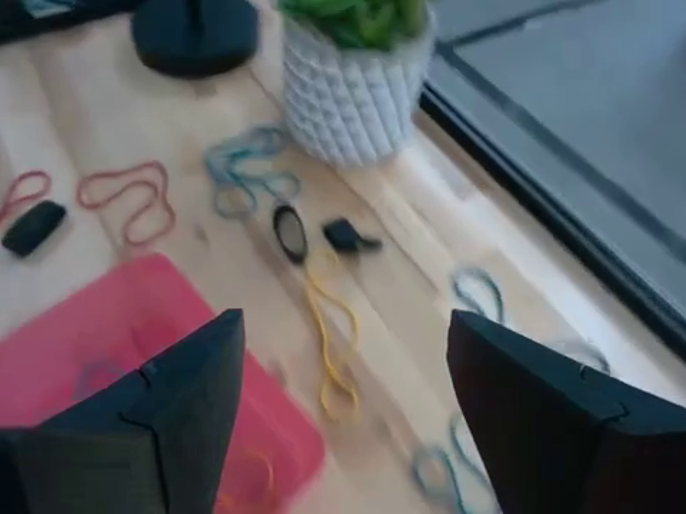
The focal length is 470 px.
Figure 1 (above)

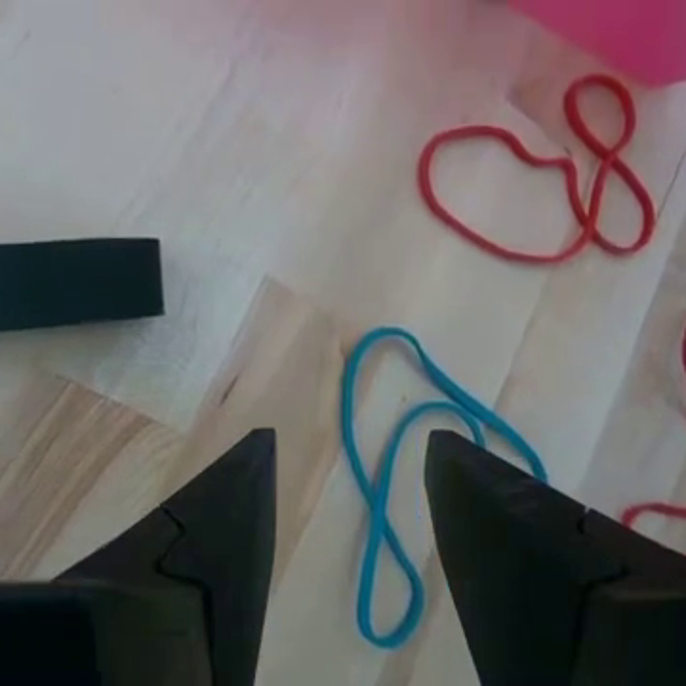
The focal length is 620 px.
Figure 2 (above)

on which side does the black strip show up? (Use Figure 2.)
left
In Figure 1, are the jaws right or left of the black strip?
left
